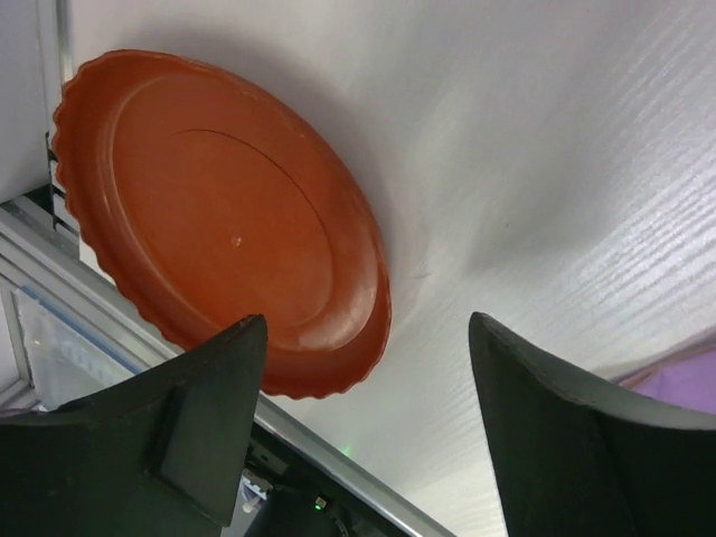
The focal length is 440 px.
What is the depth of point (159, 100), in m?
0.172
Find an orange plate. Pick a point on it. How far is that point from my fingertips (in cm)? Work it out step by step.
Where the fingertips would meet: at (366, 325), depth ≈ 14.9 cm
Orange plate: at (224, 214), depth ≈ 19.7 cm
Forward = object depth - fingertip depth = 19.7 - 14.9 = 4.8 cm
Right of the fingertips ≈ -6.4 cm
Down from the fingertips ≈ -4.4 cm
Total distance = sqrt(forward^2 + right^2 + down^2) = sqrt(4.8^2 + (-6.4)^2 + (-4.4)^2) = 9.1 cm
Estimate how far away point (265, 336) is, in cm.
15.2
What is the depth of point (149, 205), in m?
0.216
